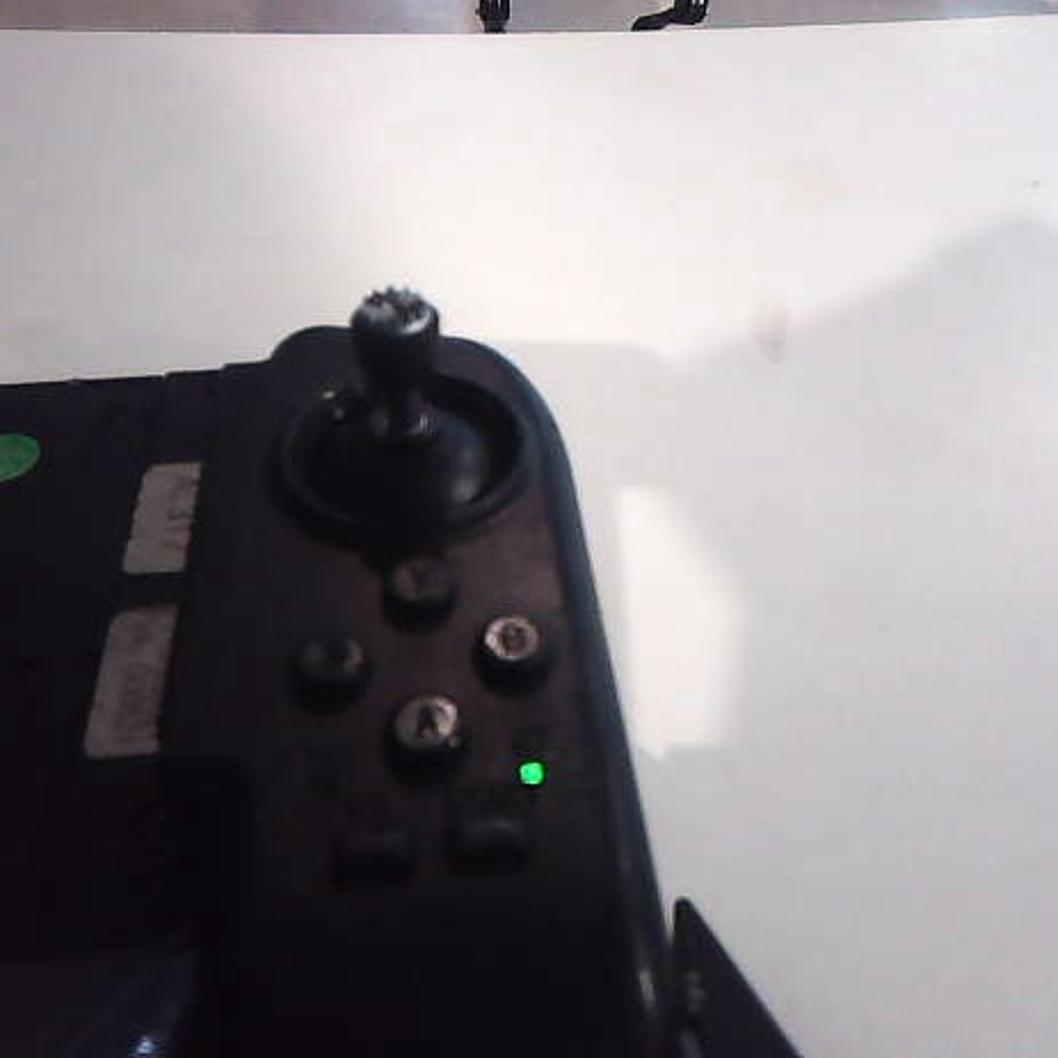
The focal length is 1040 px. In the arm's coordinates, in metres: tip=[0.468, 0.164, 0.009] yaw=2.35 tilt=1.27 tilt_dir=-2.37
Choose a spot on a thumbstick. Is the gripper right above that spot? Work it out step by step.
Thumbstick: at (396, 325)
Where the gripper would land: (446, 910)
Error right in the picture: about -0.008 m
Error up in the picture: about 0.049 m
Picture right, in the arm's axes = (cos(yaw), sin(yaw)) = (cos(2.35), sin(2.35)) = (-0.703, 0.711)
Picture up, in the arm's axes = (-sin(yaw), cos(yaw)) = (-0.711, -0.703)
Move = error right * picture right + error up * picture up = -0.008 * (-0.703, 0.711) + 0.049 * (-0.711, -0.703) = (-0.029, -0.040) m
New position = tip + move = (0.468, 0.164) + (-0.029, -0.040) = (0.439, 0.124) m
Distance to move = sqrt((-0.029)^2 + (-0.040)^2) = 0.049 m
Lined up (within 0.02 m)? 0.049 >= 0.02, so no
